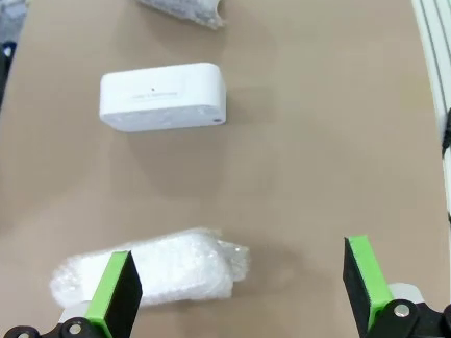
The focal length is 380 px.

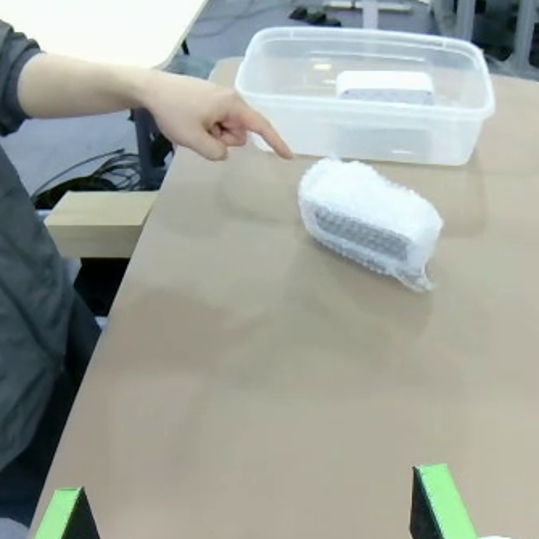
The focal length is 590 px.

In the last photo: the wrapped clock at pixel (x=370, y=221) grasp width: 9 centimetres
